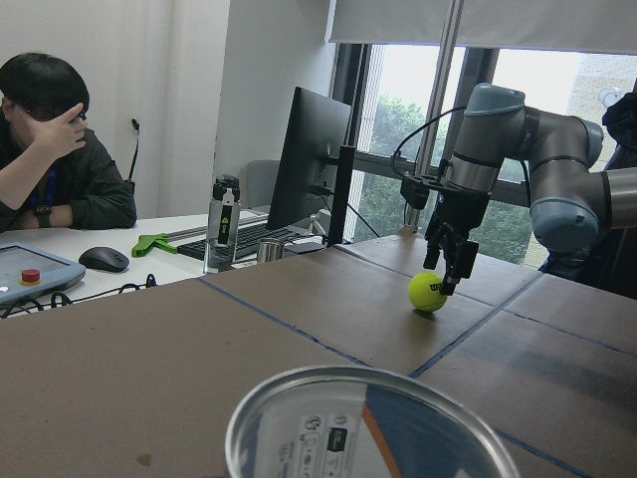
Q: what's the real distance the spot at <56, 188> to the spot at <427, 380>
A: The 3D distance between the spot at <56, 188> and the spot at <427, 380> comes to 116.9 cm.
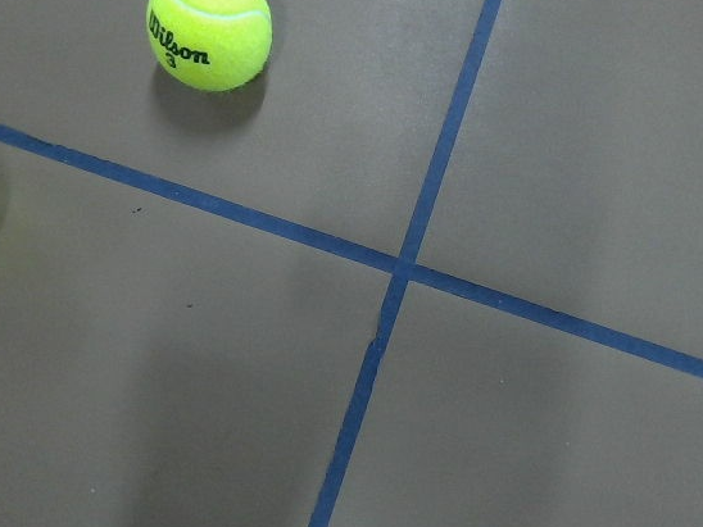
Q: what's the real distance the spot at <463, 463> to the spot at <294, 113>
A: The 3D distance between the spot at <463, 463> and the spot at <294, 113> comes to 22.5 cm.
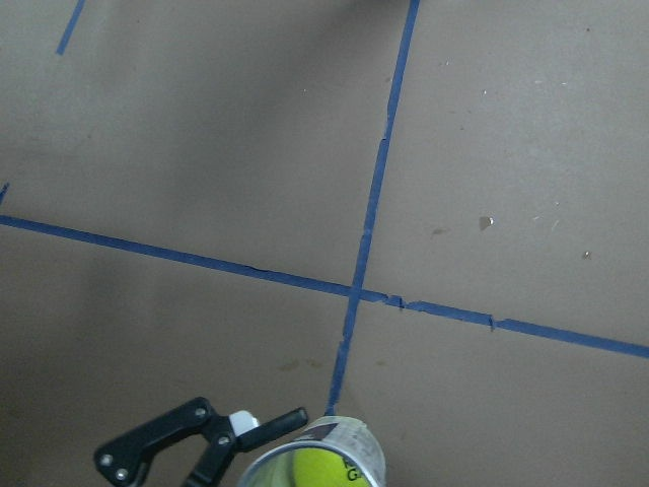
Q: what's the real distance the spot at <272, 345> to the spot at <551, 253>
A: The 3D distance between the spot at <272, 345> and the spot at <551, 253> comes to 27.3 cm.
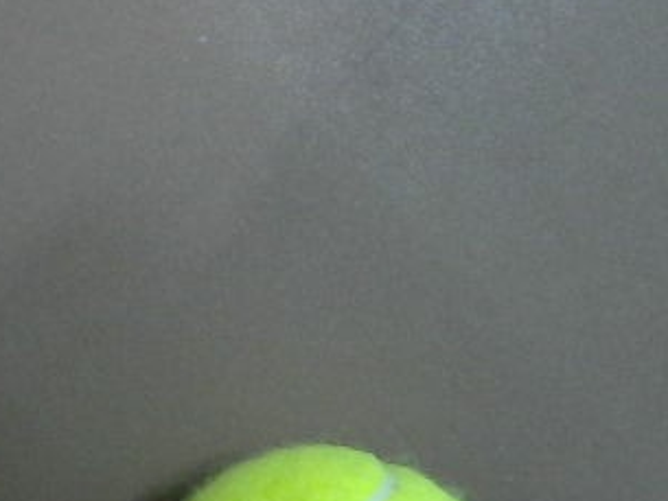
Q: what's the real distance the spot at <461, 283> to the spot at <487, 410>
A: The 3D distance between the spot at <461, 283> and the spot at <487, 410> comes to 2.6 cm.
